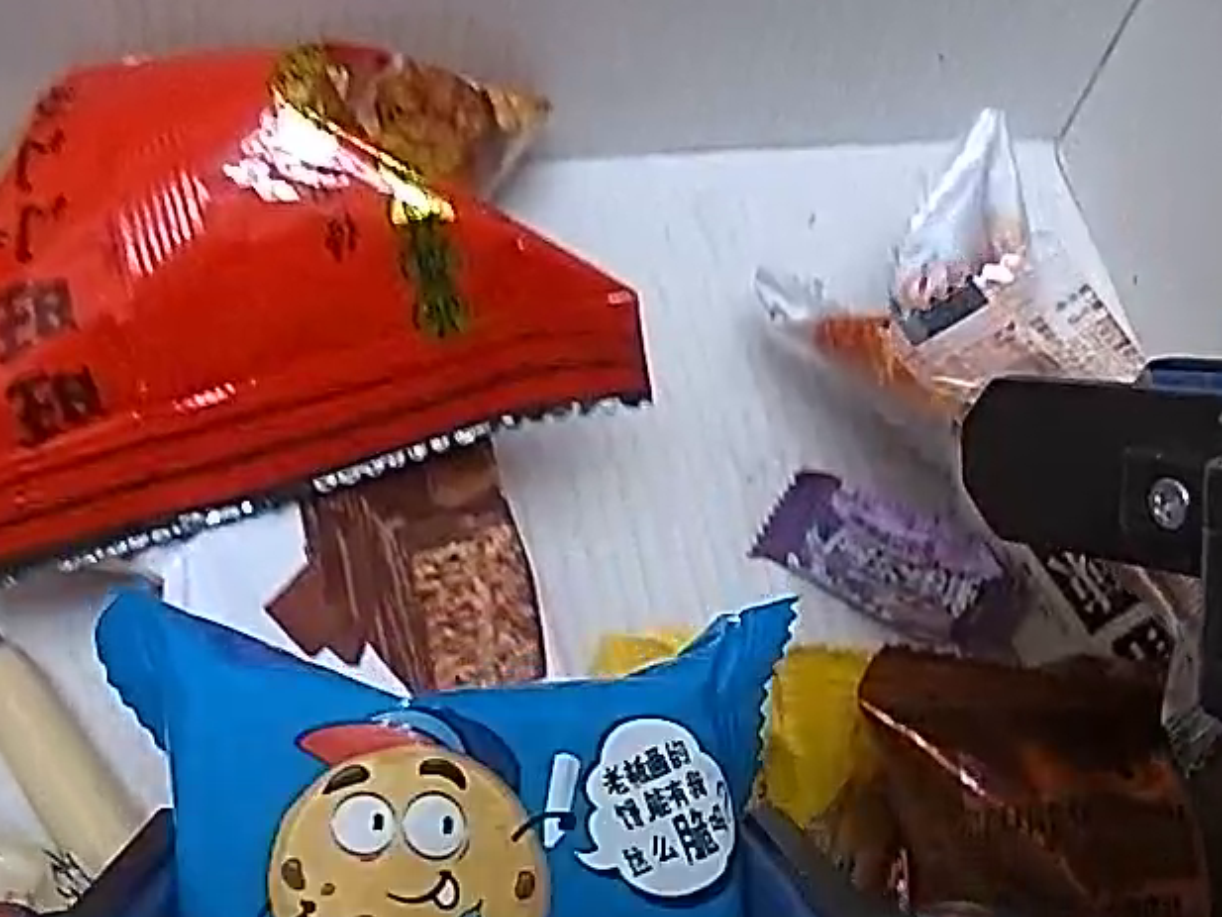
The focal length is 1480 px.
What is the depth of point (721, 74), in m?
0.261
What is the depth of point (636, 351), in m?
0.197
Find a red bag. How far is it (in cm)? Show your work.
Location: (206, 307)
Edge pixels: (160, 58), (288, 495)
Size in pixels = sqrt((288 - 160)**2 + (495 - 58)**2) = 455 px
Physical size ~ 6.3 cm
Depth = focal length * physical size / size in pixels = 1480 * 6.3 / 455 = 20.5 cm
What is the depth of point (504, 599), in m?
0.203
